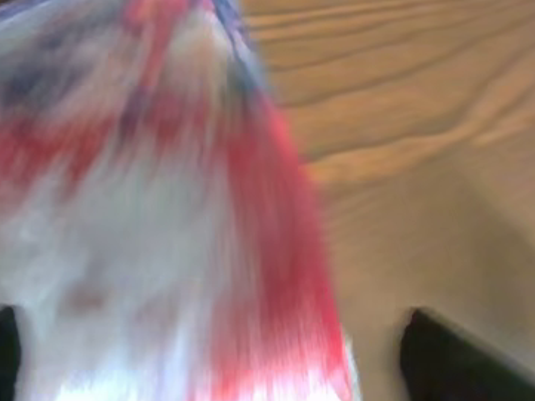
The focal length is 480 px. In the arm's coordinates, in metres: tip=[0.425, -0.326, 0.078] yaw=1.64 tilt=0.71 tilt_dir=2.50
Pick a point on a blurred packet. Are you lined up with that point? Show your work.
Blurred packet: at (71, 194)
Where the gripper would land, going straight down: (86, 271)
Error right in the picture ≈ -0.006 m
Error up in the picture ≈ 0.027 m
Picture right, in the arm's axes = (cos(yaw), sin(yaw)) = (cos(1.64), sin(1.64)) = (-0.069, 0.998)
Picture up, in the arm's axes = (-sin(yaw), cos(yaw)) = (-0.998, -0.069)
Move = error right · picture right + error up · picture up = -0.006 · (-0.069, 0.998) + 0.027 · (-0.998, -0.069) = (-0.027, -0.008) m
Target = tip + move = (0.425, -0.326) + (-0.027, -0.008) = (0.398, -0.334) m
Distance to move = √((-0.027)² + (-0.008)²) = 0.028 m
Lined up (within 0.02 m)? 0.028 ≥ 0.02, so no
